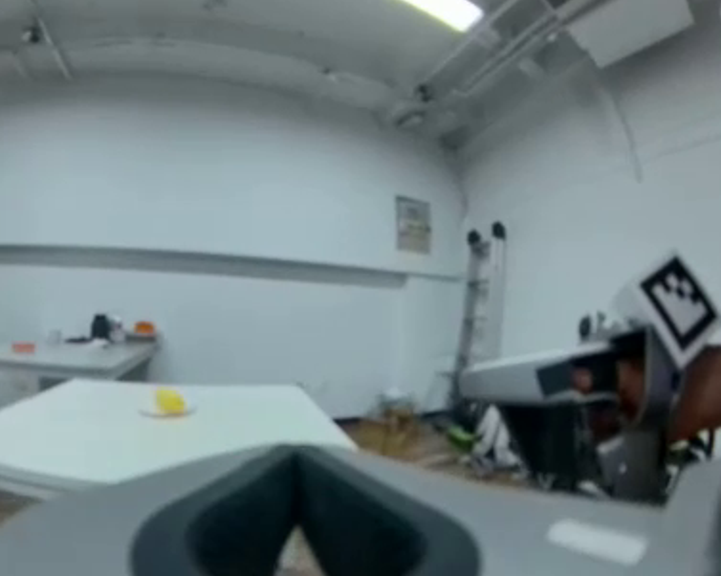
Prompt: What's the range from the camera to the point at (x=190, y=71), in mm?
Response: The point at (x=190, y=71) sits about 1898 millimeters away.

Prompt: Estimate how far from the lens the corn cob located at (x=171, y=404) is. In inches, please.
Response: Depth: 22.6 inches.

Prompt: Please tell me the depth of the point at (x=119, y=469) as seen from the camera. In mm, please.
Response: Close to 302 millimeters.

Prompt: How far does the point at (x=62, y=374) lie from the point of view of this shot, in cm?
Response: The point at (x=62, y=374) sits about 82.6 centimeters away.

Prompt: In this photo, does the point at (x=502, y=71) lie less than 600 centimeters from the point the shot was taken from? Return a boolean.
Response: true

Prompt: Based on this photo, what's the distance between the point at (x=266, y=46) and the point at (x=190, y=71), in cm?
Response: Straight line: 73.7 centimeters.

